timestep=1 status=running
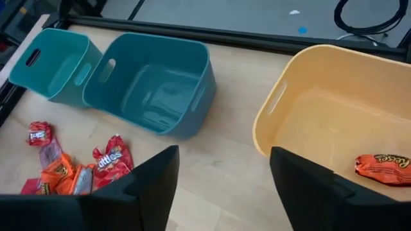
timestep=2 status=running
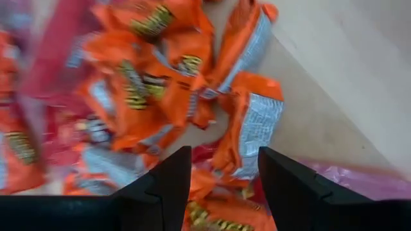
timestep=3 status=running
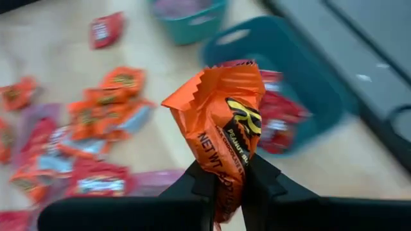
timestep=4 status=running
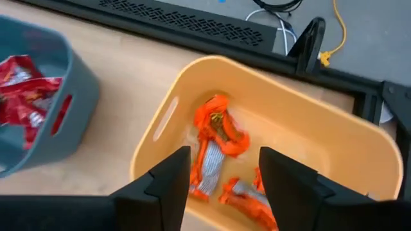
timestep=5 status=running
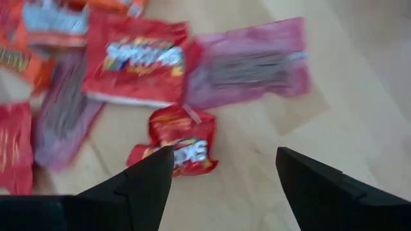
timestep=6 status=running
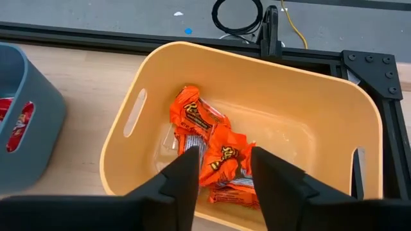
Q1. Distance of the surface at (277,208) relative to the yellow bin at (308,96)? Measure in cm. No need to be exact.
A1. 16

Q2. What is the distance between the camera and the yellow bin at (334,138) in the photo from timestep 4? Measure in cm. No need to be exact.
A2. 22

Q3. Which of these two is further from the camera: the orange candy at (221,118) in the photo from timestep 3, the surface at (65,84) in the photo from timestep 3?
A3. surface at (65,84) in the photo from timestep 3

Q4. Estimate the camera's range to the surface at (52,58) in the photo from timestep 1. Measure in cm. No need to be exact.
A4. 50

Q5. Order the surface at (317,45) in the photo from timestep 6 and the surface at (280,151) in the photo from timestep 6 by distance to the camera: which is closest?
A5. surface at (280,151) in the photo from timestep 6

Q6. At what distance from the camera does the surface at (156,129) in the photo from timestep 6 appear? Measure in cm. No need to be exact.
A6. 23

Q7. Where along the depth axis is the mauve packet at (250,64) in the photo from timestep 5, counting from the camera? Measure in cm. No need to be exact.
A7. 17

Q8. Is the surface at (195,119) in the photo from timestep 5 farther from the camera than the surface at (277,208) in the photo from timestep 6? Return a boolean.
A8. True

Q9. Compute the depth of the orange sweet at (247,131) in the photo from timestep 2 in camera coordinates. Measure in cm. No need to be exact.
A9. 13

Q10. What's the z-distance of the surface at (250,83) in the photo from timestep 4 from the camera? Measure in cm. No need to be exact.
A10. 20

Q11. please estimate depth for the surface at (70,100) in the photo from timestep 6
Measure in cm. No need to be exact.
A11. 26

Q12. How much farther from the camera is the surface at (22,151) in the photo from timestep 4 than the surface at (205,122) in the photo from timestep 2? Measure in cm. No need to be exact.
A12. 11

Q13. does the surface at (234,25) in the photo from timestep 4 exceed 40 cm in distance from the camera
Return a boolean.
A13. True

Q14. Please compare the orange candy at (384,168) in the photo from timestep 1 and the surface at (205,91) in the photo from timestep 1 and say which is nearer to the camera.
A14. orange candy at (384,168) in the photo from timestep 1

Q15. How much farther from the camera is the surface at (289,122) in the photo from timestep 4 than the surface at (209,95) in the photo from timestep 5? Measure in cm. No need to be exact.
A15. 6

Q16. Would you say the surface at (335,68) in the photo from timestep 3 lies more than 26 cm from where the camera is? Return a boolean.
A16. True

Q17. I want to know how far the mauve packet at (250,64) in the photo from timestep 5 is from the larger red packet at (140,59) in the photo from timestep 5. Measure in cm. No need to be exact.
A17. 9

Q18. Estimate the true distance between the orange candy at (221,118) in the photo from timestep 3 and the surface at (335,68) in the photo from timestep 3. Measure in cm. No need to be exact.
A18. 39

